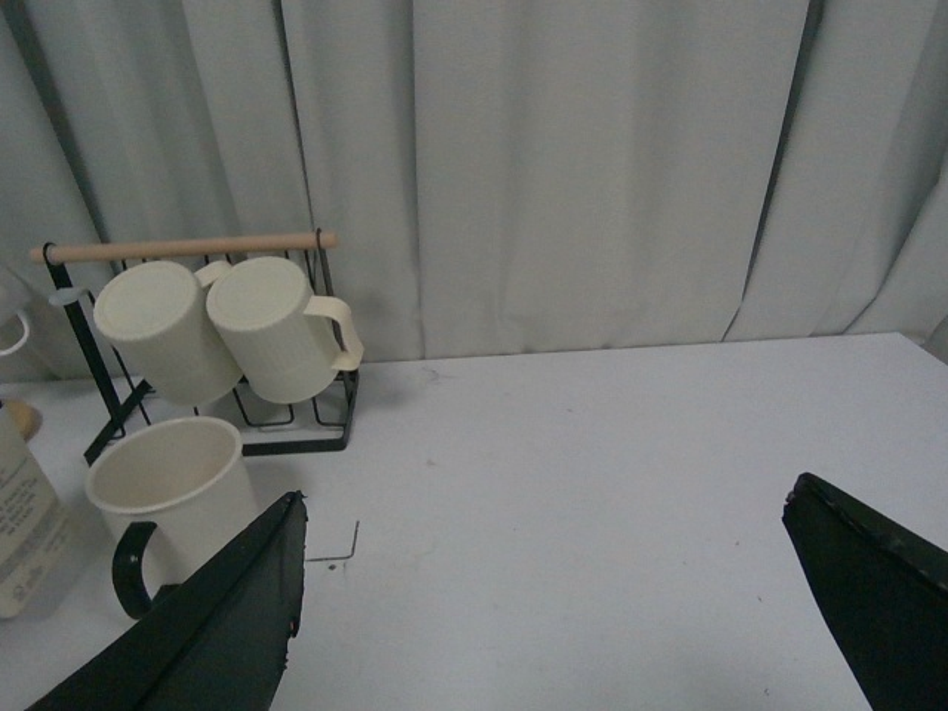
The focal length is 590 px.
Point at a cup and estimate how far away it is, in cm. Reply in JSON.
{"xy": [274, 326], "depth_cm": 41.5}
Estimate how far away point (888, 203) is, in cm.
56.7
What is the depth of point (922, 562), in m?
0.07
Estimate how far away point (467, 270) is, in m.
0.57
